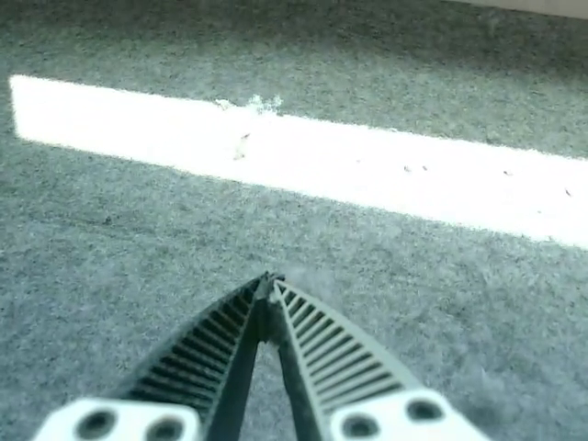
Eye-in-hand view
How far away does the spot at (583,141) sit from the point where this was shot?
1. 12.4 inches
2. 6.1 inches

1. 12.4 inches

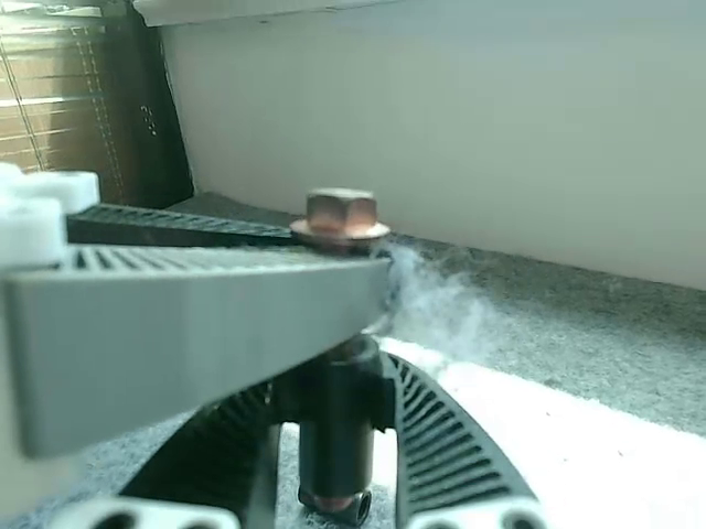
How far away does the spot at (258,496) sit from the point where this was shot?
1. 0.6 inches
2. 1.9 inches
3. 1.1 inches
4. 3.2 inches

4. 3.2 inches

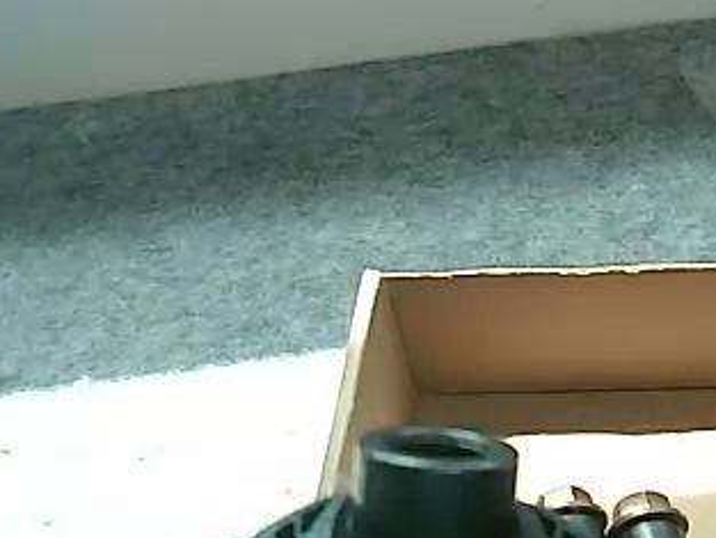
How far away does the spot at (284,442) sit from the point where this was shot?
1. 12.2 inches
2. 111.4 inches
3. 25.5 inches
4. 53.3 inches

1. 12.2 inches

